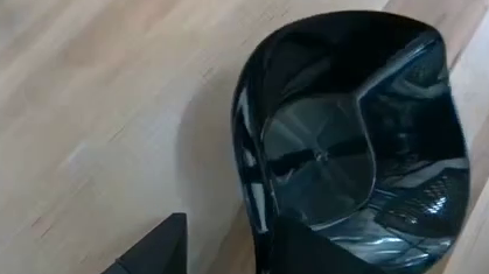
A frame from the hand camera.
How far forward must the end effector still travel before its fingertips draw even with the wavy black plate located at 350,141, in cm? Something like 2.5 centimetres.
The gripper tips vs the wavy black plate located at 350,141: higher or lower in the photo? The gripper tips are lower in the photo.
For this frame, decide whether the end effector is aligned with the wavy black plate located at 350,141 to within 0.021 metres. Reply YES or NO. NO
